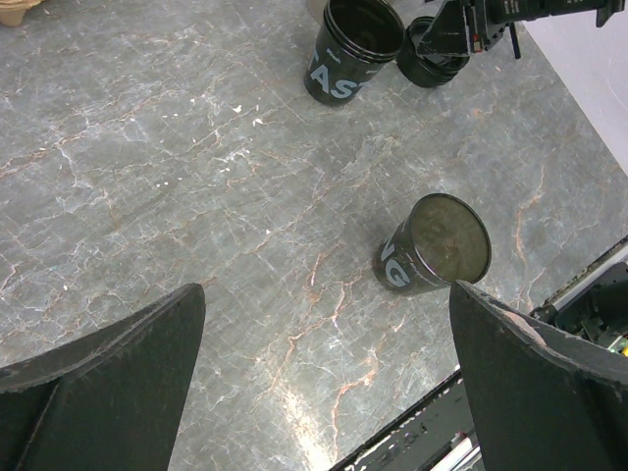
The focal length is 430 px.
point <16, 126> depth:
0.367 m
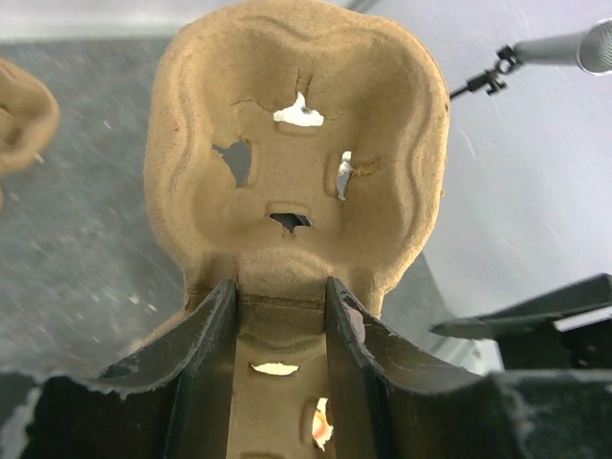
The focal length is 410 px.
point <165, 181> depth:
0.145 m
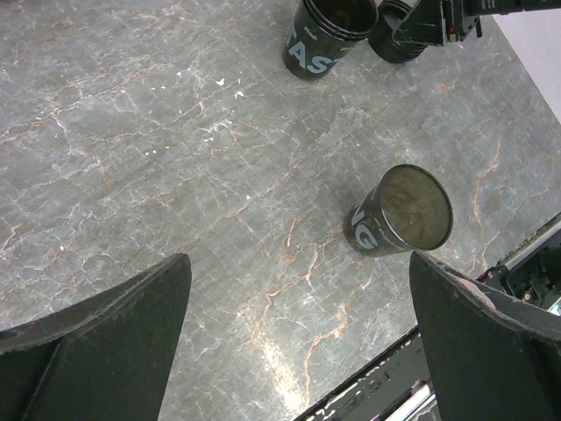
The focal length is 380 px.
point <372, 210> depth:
0.357 m
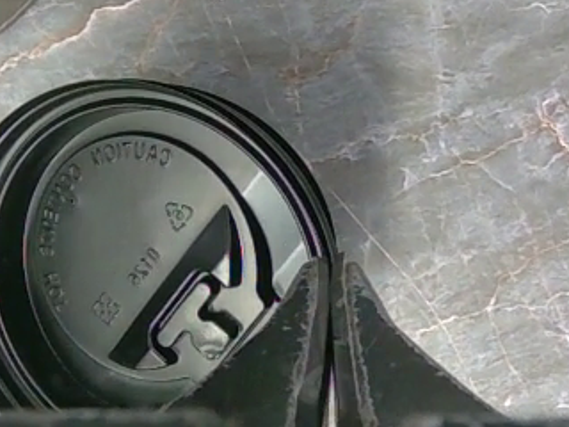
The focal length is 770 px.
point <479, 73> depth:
0.211 m
